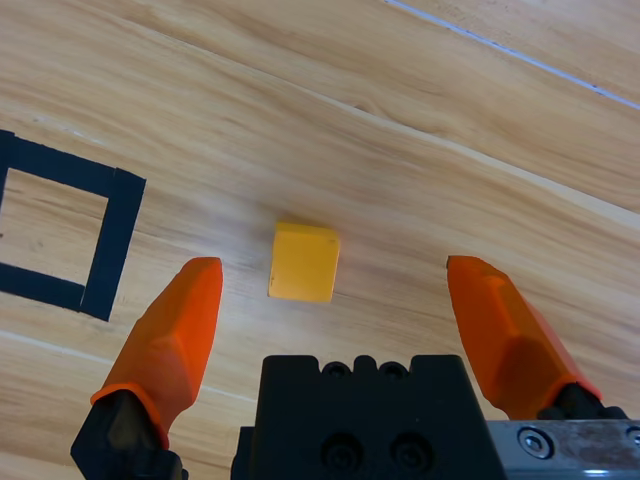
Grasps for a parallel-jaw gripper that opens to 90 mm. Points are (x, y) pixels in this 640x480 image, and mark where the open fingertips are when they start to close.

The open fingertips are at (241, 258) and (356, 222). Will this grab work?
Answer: Yes

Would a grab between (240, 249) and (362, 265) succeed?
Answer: Yes

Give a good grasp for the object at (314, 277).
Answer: [[256, 252], [347, 261]]

